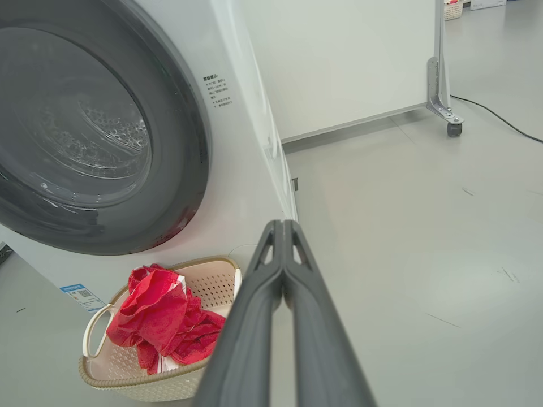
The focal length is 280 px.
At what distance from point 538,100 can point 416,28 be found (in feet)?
1.625

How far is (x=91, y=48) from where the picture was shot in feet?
1.210

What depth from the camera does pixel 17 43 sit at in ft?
1.213

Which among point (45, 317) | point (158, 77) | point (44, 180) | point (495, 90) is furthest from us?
point (495, 90)

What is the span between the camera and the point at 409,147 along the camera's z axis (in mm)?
920

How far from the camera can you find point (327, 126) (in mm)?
1040

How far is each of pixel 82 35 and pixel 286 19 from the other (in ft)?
2.231

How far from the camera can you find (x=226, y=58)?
15.14 inches

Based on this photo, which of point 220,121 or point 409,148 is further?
point 409,148

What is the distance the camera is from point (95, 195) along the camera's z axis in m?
0.515

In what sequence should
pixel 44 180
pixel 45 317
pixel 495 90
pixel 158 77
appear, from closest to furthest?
pixel 158 77
pixel 44 180
pixel 45 317
pixel 495 90

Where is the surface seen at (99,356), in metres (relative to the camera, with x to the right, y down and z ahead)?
(-0.298, 0.265, 0.448)

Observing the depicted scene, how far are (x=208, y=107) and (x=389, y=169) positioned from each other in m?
0.634

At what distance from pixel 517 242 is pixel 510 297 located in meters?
0.139

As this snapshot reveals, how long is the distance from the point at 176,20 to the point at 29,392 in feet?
2.670

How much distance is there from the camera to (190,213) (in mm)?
467

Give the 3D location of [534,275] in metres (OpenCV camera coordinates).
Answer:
(0.465, 0.125, 0.462)

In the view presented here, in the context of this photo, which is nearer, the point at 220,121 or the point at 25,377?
the point at 220,121

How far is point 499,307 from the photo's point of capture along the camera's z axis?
43.6 centimetres

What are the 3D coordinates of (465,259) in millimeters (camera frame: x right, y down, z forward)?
(383, 110, 532)

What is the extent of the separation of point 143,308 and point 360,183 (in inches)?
26.39

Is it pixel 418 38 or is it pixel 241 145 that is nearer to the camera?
pixel 241 145

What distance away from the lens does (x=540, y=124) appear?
0.804 meters
